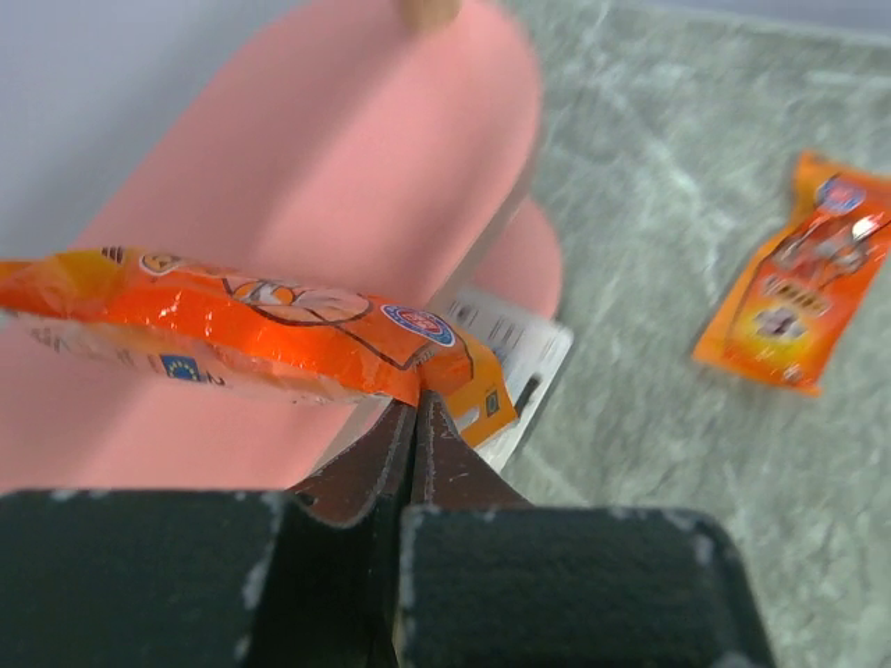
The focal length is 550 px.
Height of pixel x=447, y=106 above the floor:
19.5 centimetres
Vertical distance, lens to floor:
37.7 centimetres
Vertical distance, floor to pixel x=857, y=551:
0.0 centimetres
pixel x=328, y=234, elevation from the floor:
19.5 centimetres
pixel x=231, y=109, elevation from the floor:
19.6 centimetres
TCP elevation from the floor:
23.6 centimetres
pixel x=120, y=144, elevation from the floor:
11.4 centimetres
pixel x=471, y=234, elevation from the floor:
19.4 centimetres
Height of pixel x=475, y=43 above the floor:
19.5 centimetres
